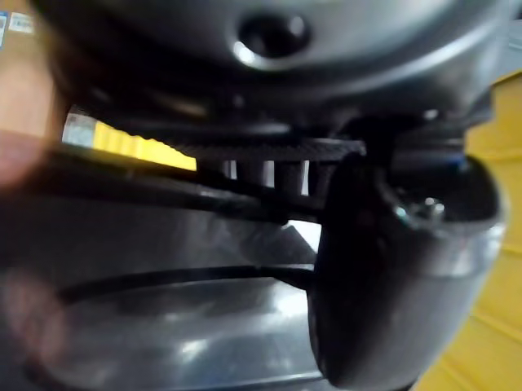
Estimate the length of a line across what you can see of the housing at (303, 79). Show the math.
Real size ≈ 8.7 cm
Edges: (56, 79), (492, 79)
Size in pixels = 492 - 56 = 436 px
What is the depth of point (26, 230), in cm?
9.6
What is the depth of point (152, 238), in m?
0.10
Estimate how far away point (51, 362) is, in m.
0.11
